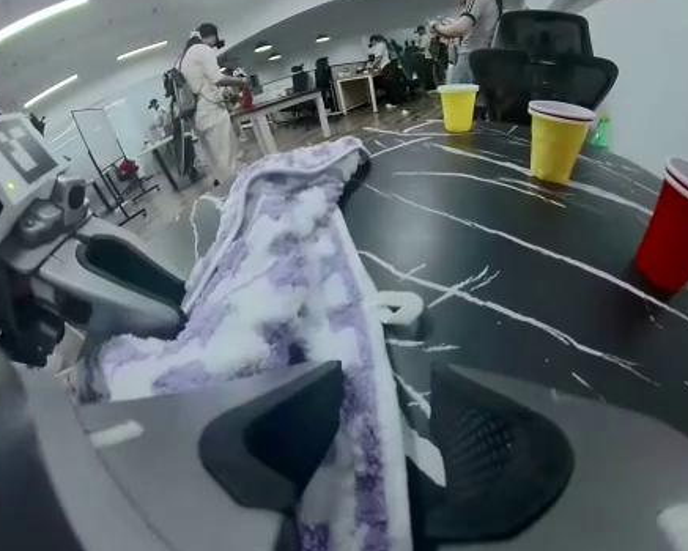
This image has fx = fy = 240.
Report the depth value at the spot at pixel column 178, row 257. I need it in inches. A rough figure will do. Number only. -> 11
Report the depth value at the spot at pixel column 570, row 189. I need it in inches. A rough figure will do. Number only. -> 7
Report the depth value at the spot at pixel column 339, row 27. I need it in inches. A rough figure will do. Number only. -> 117
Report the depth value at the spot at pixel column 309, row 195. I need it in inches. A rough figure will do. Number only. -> 9
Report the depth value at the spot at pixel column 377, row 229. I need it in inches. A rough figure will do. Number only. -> 8
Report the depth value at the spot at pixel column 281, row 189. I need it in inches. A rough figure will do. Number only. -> 9
